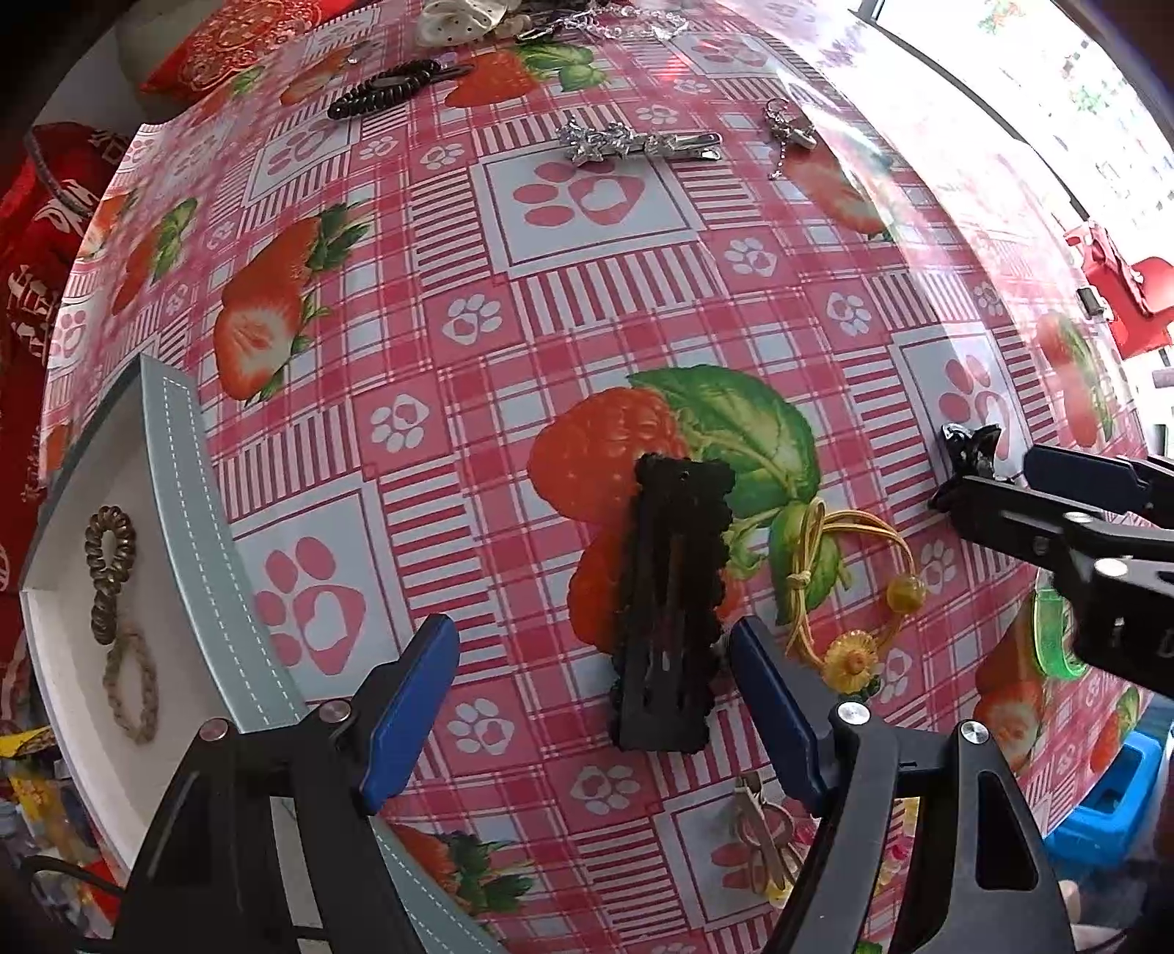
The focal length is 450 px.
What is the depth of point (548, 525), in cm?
12.4
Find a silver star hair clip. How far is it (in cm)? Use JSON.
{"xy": [635, 144], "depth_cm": 14.1}
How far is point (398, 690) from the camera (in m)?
0.08
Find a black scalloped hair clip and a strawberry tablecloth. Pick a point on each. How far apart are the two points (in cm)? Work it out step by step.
Black scalloped hair clip: at (672, 610), depth ≈ 11.4 cm
Strawberry tablecloth: at (602, 309), depth ≈ 13.2 cm
Gap in the image plane ≈ 9.0 cm
Depth gap = 13.2 - 11.4 = 1.8 cm
Straight-line distance = √(gap in the image plane² + depth gap²) = √(9.0² + 1.8²) = 9.2 cm
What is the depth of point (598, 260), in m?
0.14
